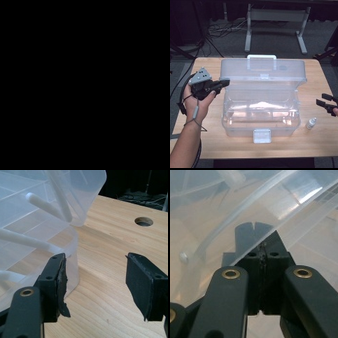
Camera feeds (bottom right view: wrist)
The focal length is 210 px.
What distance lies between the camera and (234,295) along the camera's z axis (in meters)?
0.07

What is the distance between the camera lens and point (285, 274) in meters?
0.08

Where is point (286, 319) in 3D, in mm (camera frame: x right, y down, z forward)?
(12, 24, 82)

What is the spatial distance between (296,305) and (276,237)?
1.65 inches

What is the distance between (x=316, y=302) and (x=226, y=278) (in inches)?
1.20

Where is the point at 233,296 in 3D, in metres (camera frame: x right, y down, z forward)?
(-0.006, 0.013, 0.066)

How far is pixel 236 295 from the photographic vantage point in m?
0.07

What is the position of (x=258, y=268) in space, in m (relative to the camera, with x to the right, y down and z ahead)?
(0.002, 0.006, 0.088)

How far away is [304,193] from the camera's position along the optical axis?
0.09m

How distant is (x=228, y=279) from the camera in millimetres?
75

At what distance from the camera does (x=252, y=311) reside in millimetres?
90

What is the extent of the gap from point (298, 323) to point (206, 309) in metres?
0.03

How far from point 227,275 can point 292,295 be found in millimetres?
24

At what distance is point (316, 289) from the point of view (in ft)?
0.23

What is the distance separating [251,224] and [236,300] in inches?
1.48

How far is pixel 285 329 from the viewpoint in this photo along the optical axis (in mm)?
80

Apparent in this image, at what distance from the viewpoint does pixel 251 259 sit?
88 mm

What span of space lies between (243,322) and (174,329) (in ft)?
0.06
